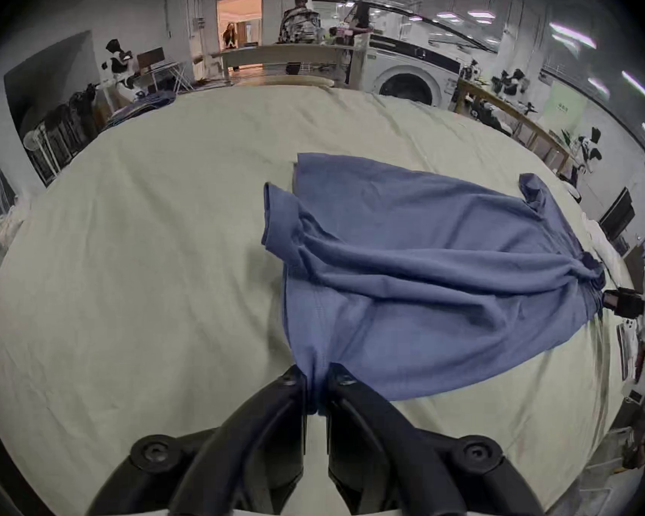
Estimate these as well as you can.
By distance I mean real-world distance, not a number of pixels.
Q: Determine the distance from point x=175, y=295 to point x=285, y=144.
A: It comes to 256 mm.
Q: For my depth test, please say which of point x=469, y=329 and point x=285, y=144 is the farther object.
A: Point x=285, y=144, by depth.
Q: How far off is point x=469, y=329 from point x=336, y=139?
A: They're about 322 mm apart.
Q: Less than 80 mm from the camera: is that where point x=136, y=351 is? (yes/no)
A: No
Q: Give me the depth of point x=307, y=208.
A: Looks like 210 mm.
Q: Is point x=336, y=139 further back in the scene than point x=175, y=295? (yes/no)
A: Yes
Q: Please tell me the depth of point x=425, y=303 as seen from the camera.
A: Somewhere near 176 mm.
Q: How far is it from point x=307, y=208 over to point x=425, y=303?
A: Somewhere around 143 mm.
